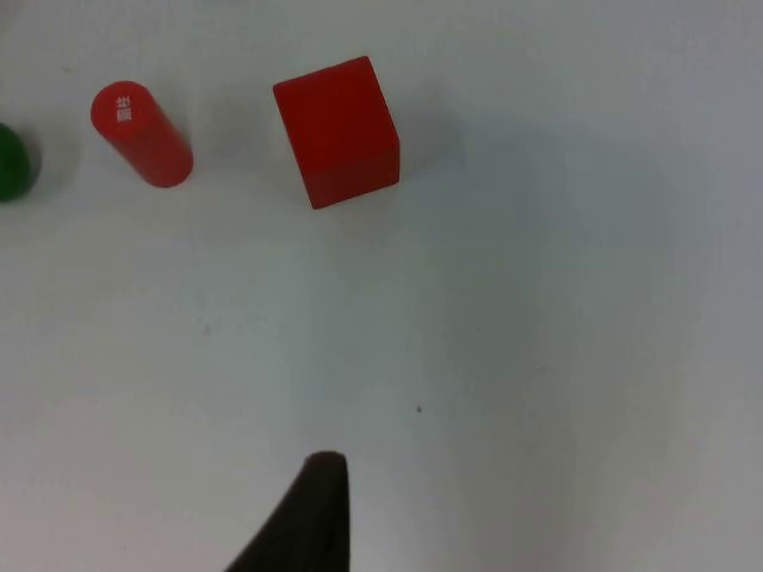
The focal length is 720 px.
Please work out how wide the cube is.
About 48 millimeters.

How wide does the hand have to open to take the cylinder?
About 28 millimeters.

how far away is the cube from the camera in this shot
About 336 millimeters.

